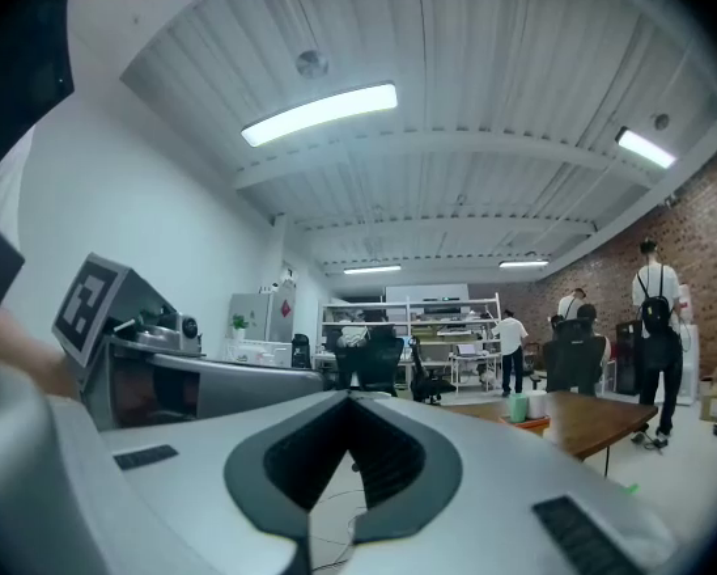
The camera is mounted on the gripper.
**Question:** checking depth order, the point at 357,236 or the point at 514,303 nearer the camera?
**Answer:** the point at 357,236

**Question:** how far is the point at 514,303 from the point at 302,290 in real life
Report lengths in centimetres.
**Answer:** 507cm

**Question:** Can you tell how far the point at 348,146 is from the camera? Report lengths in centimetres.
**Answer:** 164cm

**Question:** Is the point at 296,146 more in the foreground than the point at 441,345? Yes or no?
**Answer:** yes

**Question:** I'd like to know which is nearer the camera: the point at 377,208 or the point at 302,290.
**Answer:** the point at 377,208

